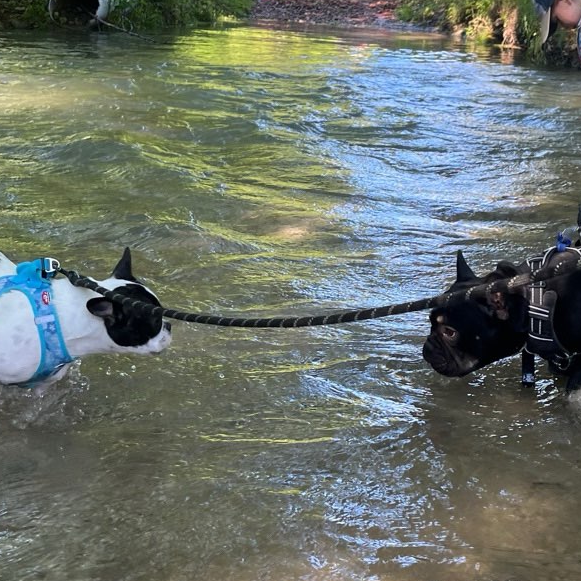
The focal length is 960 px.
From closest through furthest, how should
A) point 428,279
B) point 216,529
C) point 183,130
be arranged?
1. point 216,529
2. point 428,279
3. point 183,130

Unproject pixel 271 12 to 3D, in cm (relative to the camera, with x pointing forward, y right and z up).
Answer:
(2286, -46, 665)

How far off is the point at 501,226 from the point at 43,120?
493 cm

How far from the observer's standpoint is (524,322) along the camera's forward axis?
4017 millimetres

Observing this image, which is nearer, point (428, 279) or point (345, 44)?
point (428, 279)

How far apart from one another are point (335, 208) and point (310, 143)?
2.30 meters

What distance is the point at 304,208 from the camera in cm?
699

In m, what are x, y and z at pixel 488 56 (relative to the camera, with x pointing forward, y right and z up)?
(16.78, 3.52, 4.16)

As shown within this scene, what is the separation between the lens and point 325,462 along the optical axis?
3.68m

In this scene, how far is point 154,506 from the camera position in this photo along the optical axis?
3.38 m

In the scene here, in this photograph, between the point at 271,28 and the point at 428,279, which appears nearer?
the point at 428,279

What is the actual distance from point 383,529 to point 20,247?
3439 millimetres

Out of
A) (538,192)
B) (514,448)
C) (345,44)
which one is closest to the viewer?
(514,448)

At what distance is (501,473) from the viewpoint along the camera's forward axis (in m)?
3.60

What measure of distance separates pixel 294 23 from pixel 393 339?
17.9 metres

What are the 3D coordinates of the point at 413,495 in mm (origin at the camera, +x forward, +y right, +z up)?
(3461, 442, -733)

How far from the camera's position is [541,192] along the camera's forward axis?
754 cm

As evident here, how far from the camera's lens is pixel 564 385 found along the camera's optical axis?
4.43 m

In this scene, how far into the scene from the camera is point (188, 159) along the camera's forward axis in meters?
8.33

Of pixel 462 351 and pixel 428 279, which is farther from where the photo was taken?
pixel 428 279

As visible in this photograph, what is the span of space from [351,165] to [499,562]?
5.69m

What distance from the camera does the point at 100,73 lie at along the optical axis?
1248 centimetres

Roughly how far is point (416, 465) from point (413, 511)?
1.11ft
